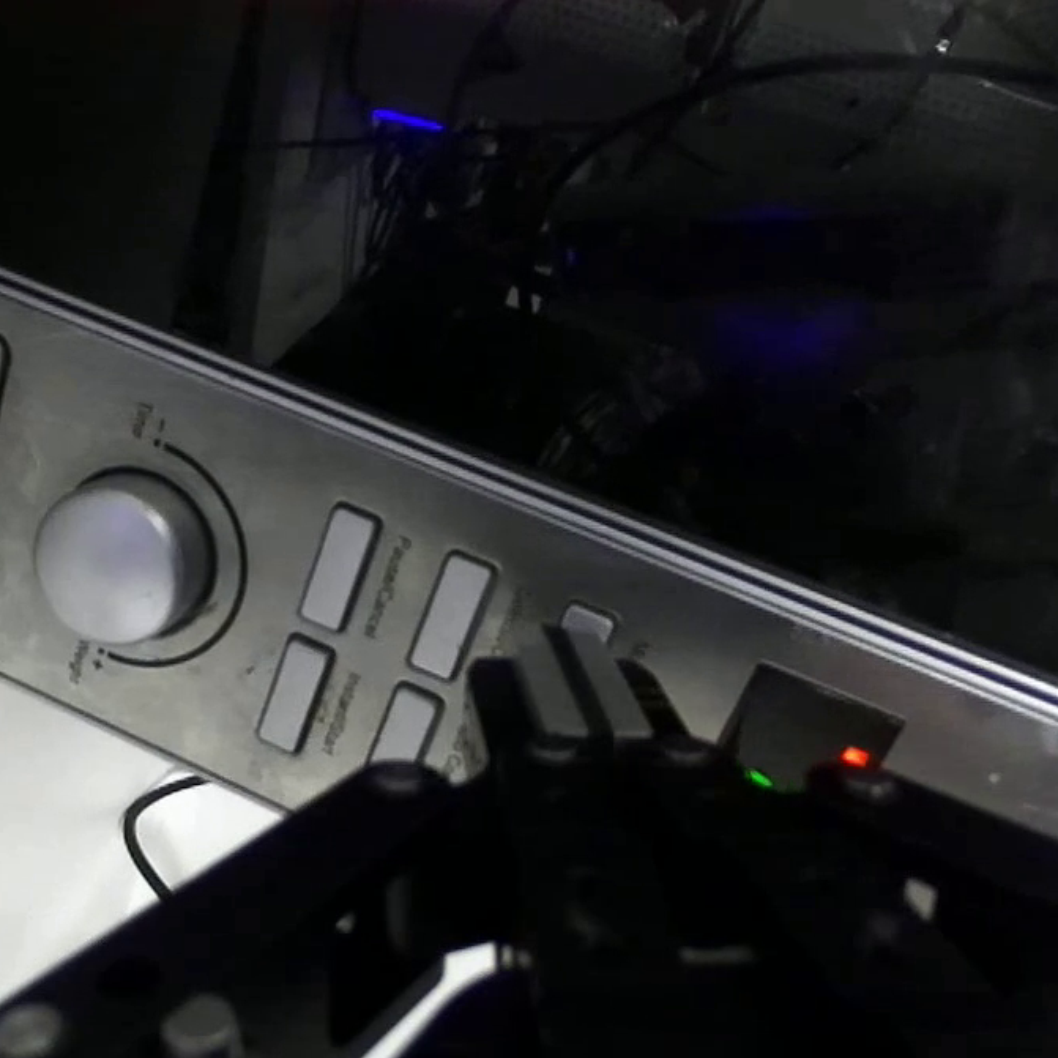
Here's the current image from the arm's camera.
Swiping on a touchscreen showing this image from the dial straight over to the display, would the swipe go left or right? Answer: Right
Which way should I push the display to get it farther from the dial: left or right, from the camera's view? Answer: Right
